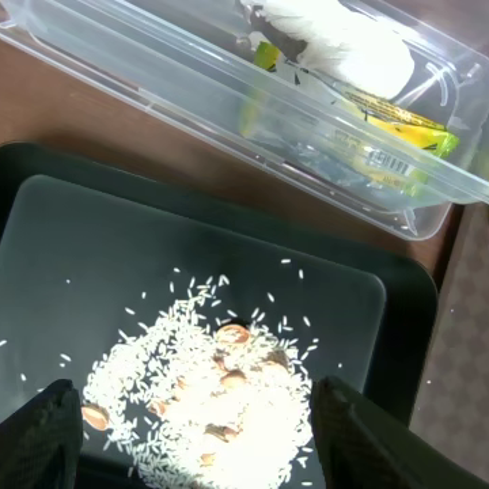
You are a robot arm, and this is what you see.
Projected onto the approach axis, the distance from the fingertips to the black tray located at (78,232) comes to 7.2 inches.
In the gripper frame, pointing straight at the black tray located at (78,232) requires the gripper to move down.
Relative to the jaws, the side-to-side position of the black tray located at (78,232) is 2.8 inches to the left.
